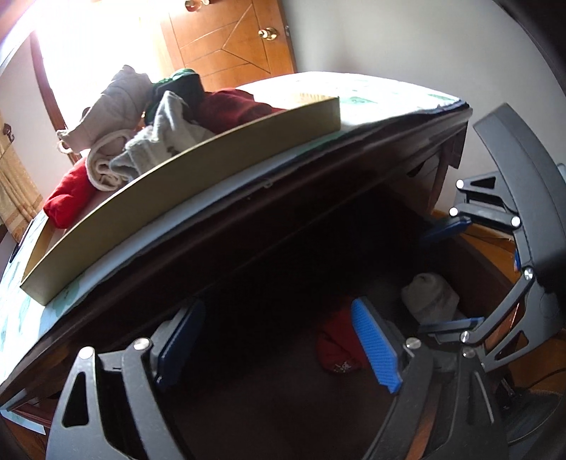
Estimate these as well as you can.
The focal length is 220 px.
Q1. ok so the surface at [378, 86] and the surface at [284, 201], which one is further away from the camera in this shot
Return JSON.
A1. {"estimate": "surface at [378, 86]"}

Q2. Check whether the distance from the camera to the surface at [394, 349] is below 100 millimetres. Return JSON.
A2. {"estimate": true}

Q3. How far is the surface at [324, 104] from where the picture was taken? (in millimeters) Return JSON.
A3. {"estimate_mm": 133}

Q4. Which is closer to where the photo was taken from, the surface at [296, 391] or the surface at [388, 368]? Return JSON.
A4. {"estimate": "surface at [388, 368]"}

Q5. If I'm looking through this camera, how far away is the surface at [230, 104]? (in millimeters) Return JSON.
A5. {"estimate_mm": 167}

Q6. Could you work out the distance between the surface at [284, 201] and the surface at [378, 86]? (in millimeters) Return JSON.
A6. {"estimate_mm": 373}

